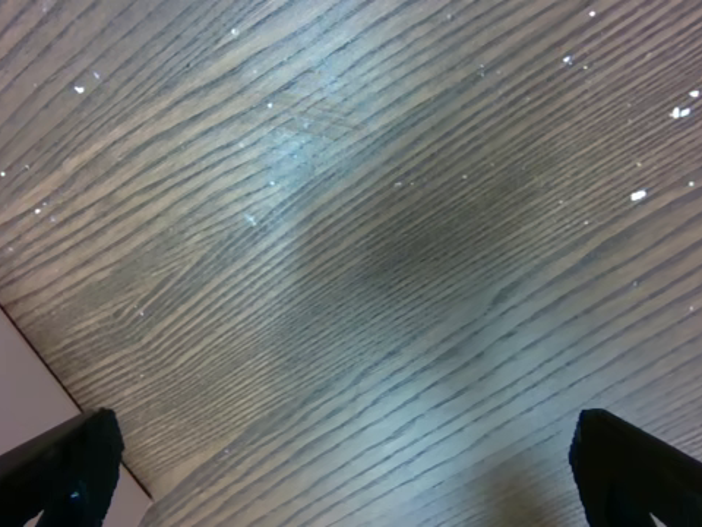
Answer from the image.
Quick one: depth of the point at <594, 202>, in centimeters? 22.1
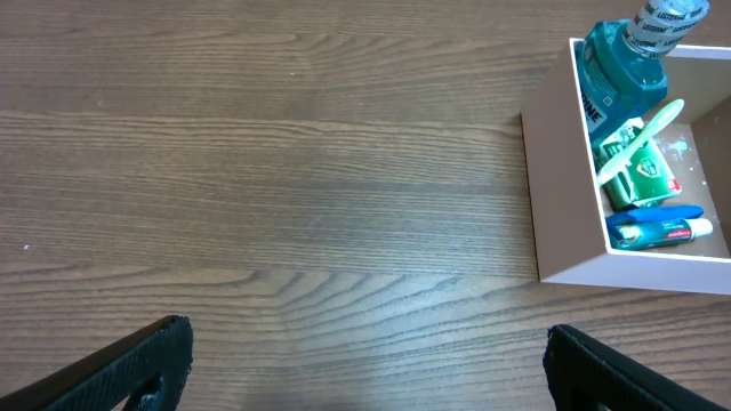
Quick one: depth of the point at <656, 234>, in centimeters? 33.0
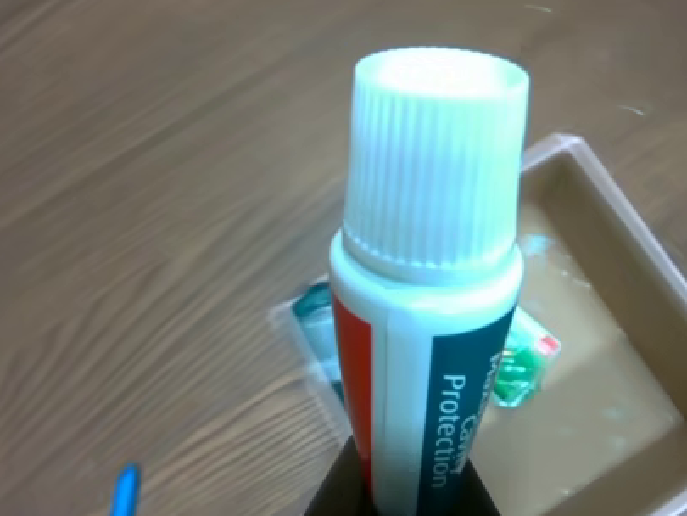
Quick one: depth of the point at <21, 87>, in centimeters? 45.9
